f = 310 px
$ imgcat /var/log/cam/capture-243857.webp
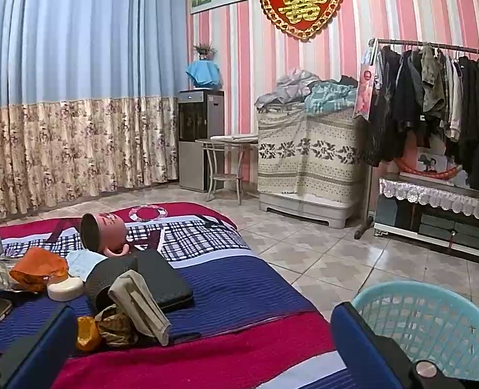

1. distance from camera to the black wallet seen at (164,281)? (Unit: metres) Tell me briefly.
I'd estimate 0.41 metres.
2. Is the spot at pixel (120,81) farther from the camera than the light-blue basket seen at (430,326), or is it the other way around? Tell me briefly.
The spot at pixel (120,81) is the farther one.
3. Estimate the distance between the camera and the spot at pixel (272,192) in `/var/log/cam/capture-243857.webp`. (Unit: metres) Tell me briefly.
Approximately 2.37 metres.
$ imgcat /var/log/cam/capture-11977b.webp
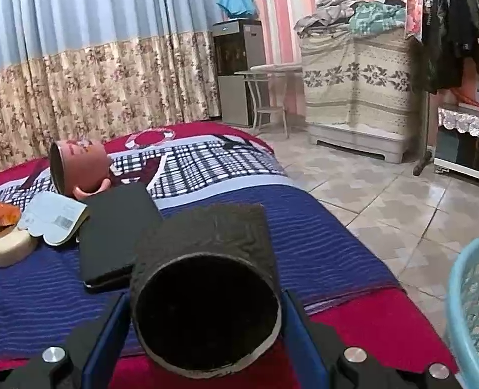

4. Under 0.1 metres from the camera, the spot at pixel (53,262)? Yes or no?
No
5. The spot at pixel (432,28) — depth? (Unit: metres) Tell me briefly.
1.23 metres or so.
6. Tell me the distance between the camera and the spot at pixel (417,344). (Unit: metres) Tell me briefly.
0.14 metres from the camera.
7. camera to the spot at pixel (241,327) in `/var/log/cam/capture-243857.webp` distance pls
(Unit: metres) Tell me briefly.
Close to 0.33 metres.
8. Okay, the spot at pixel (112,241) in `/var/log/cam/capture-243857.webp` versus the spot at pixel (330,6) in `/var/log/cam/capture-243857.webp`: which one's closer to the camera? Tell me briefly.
Closer: the spot at pixel (112,241) in `/var/log/cam/capture-243857.webp`
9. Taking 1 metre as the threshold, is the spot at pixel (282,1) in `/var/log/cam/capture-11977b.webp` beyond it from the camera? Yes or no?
Yes
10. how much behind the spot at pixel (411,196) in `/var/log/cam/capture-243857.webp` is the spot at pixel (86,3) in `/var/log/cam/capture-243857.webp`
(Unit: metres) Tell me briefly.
Close to 0.35 metres.
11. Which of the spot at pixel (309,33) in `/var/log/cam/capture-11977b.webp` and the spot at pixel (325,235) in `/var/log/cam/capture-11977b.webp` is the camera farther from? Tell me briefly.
My answer is the spot at pixel (309,33) in `/var/log/cam/capture-11977b.webp`.
